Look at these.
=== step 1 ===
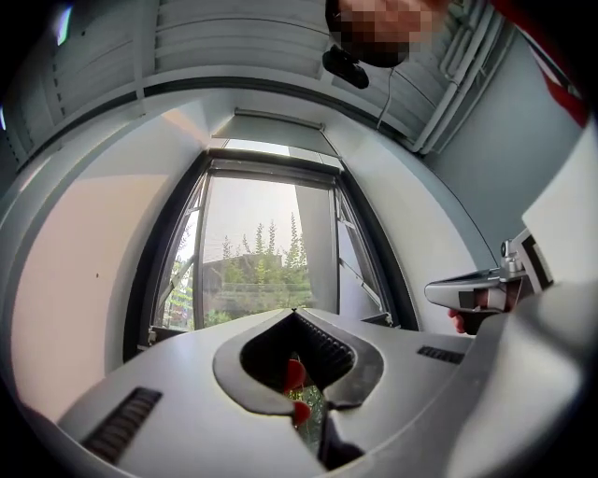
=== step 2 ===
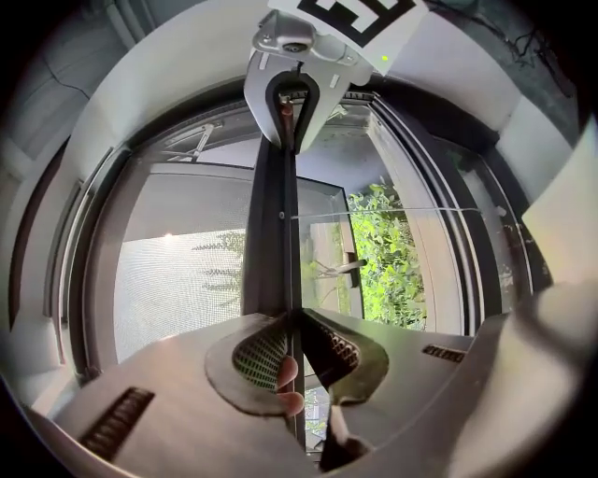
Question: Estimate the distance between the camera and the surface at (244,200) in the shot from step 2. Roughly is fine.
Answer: 44 cm

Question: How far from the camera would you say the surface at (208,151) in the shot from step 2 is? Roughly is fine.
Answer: 37 cm

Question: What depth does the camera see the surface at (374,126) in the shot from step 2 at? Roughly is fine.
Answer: 30 cm

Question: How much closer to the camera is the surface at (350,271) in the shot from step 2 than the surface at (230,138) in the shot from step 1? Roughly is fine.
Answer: 13 cm

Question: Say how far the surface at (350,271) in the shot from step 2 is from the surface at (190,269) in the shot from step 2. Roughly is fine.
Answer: 48 cm

